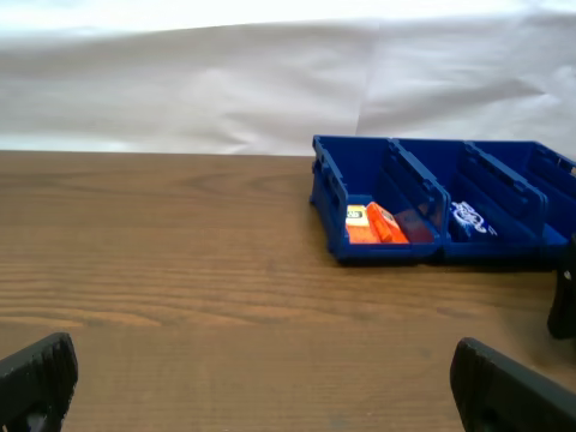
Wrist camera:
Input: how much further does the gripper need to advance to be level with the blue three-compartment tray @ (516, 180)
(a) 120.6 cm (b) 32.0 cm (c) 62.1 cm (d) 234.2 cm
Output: (b)
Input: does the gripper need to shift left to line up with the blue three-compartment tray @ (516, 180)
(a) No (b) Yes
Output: (a)
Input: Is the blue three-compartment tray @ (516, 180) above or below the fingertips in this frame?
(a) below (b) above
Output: (b)
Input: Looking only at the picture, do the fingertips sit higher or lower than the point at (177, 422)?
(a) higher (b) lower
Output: (a)
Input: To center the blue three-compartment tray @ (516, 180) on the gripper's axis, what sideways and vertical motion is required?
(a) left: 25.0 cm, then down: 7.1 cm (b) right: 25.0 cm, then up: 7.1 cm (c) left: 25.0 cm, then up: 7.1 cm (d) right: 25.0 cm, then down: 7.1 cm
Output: (d)
